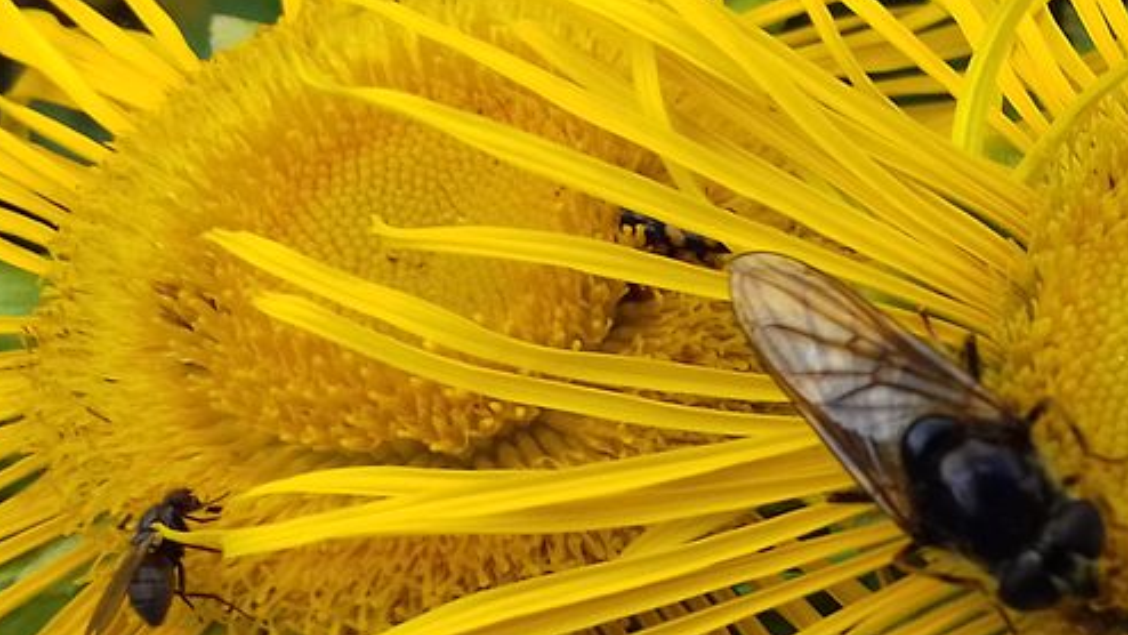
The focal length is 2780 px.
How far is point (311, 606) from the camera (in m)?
0.105
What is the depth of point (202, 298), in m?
0.108
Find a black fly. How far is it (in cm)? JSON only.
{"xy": [919, 435], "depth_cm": 9.8}
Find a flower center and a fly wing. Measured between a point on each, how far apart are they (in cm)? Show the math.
Flower center: pixel (284, 384), depth: about 10.4 cm
Fly wing: pixel (852, 371), depth: about 9.8 cm
Gap in the image plane: about 2.2 cm
Depth gap = 10.4 - 9.8 = 0.6 cm
Distance = sqrt(gap in the image plane^2 + depth gap^2) = sqrt(2.2^2 + 0.6^2) = 2.3 cm
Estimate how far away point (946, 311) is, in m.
0.105
